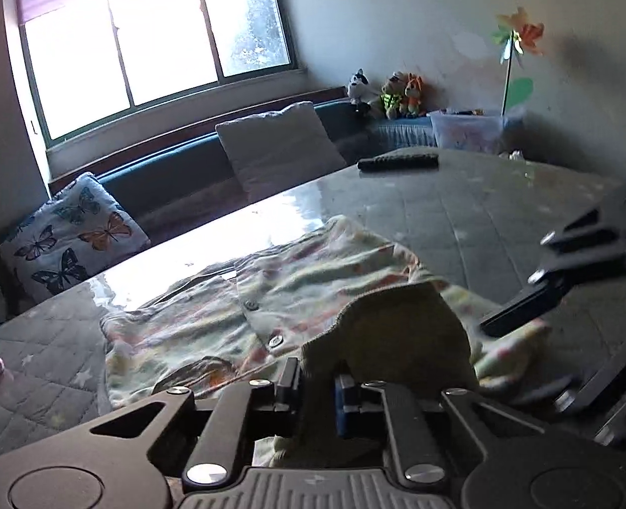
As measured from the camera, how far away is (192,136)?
7.022 ft

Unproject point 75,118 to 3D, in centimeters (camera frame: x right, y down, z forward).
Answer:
(-165.9, -98.0, 209.8)

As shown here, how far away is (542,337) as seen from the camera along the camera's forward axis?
0.742 ft

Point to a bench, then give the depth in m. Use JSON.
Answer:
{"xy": [194, 160], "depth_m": 1.818}

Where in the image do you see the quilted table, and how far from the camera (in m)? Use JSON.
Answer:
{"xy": [490, 205], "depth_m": 0.468}

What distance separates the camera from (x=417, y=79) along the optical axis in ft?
6.28

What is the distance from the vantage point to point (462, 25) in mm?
1550

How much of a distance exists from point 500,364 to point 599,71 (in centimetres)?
162.0

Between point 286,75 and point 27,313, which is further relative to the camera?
point 286,75

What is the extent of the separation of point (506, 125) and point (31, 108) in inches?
104.32

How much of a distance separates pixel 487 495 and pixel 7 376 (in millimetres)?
510

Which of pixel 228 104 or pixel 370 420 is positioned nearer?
pixel 370 420

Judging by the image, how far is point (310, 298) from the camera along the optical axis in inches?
14.16

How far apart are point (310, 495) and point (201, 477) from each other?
2.1cm

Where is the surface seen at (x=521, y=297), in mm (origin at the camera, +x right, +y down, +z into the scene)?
(123, 24, 195)

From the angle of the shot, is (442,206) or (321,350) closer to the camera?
(321,350)

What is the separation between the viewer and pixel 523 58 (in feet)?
4.12

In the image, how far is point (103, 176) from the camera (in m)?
1.67

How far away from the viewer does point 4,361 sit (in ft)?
1.19
